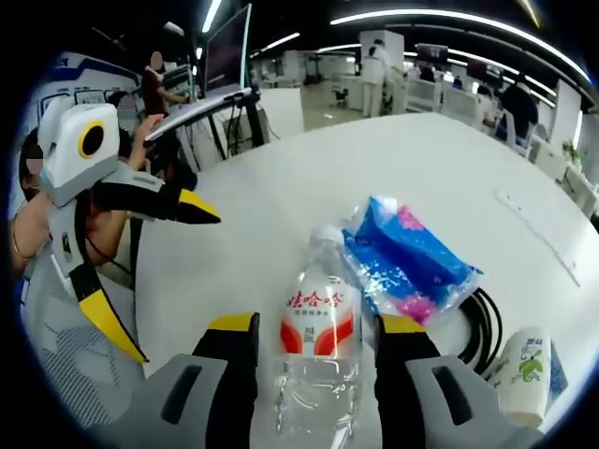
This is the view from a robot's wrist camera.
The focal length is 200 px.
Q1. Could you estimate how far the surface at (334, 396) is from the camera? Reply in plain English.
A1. The distance between the lens and the surface at (334, 396) is 7.6 centimeters.

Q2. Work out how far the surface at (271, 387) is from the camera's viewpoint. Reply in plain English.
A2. The surface at (271, 387) has a depth from the camera of 11.6 centimeters.

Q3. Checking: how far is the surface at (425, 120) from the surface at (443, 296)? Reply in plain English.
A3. The Euclidean distance from the surface at (425, 120) to the surface at (443, 296) measures 73.5 centimeters.

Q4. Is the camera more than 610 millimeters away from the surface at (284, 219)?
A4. no

